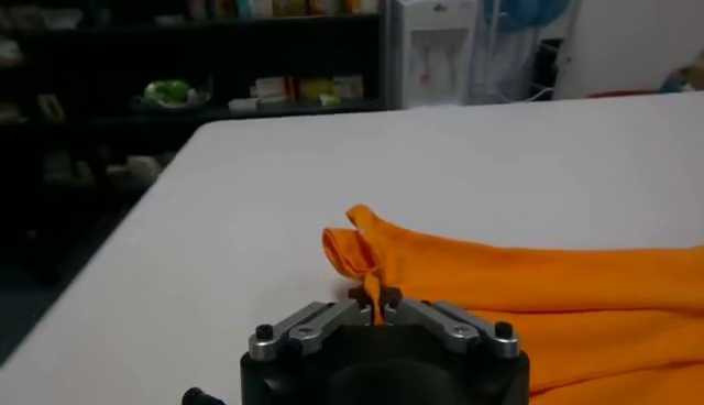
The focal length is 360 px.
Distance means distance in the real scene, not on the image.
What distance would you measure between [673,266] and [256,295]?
1.072 feet

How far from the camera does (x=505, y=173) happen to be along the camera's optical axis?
0.423 metres

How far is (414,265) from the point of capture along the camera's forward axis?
0.284 metres

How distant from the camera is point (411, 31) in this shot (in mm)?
1424

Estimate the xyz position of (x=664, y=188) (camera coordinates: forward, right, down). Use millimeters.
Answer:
(380, 330, -21)

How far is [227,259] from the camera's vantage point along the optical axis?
32.4 centimetres

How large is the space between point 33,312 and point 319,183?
160.7cm

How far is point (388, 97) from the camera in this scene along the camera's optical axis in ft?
5.589

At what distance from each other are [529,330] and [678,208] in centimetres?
23.0

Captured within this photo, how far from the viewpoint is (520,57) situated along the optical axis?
1857 millimetres

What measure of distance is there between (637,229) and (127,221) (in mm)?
502

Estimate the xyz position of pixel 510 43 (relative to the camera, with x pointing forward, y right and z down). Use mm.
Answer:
(1822, 802, -832)

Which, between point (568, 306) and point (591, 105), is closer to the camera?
point (568, 306)

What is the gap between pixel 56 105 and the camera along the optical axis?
5.563ft

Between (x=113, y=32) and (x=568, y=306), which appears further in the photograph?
(x=113, y=32)

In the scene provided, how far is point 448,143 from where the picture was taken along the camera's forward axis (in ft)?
1.640

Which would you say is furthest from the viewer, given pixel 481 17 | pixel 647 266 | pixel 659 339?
pixel 481 17

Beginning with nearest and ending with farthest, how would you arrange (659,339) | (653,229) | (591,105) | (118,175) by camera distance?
(659,339) → (653,229) → (591,105) → (118,175)

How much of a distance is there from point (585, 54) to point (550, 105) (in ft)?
5.498

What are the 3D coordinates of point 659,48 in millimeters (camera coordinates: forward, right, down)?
(1881, 1605, -831)

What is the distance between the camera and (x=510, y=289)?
10.70 inches

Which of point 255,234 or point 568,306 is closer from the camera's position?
point 568,306

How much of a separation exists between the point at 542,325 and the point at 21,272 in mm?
2063
